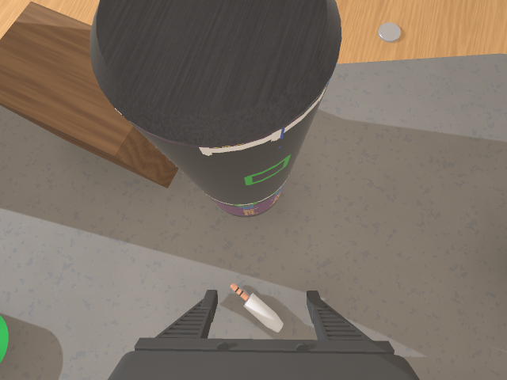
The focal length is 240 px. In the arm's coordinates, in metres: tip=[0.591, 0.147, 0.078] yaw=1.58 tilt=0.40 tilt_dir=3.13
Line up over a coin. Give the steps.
Coin: at (389, 32)
Going straight down, the gripper lands at: (261, 295)
Gap right in the image ≈ 0.106 m
Gap up in the image ≈ 0.204 m
Image right, in the arm's axes = (cos(yaw), sin(yaw)) = (cos(1.58), sin(1.58)) = (-0.009, 1.000)
Image up, in the arm's axes = (-sin(yaw), cos(yaw)) = (-1.000, -0.009)
Move = gap right × image right + gap up × image up = 0.106 × (-0.009, 1.000) + 0.204 × (-1.000, -0.009) = (-0.205, 0.104) m
New position = tip + move = (0.591, 0.147) + (-0.205, 0.104) = (0.386, 0.251) m
Distance to move = √((-0.205)² + 0.104²) = 0.230 m
Lined up before the move (within 0.02 m)? 0.230 ≥ 0.02, so no
